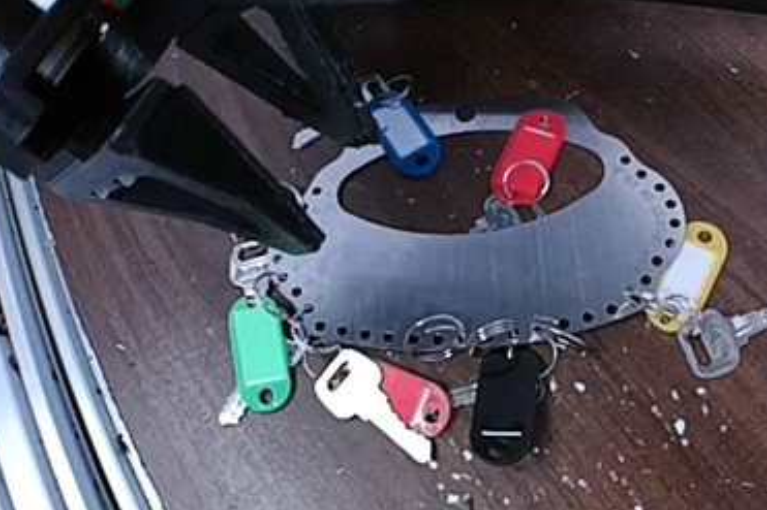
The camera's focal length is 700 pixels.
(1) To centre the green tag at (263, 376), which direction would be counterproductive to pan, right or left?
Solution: right
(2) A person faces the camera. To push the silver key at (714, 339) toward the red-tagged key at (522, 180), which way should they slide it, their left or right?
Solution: right
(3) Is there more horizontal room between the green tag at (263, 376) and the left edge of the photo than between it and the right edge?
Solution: no
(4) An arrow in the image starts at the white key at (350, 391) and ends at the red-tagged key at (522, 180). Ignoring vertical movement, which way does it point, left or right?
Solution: right
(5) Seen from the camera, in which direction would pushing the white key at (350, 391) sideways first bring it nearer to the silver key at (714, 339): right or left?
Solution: right
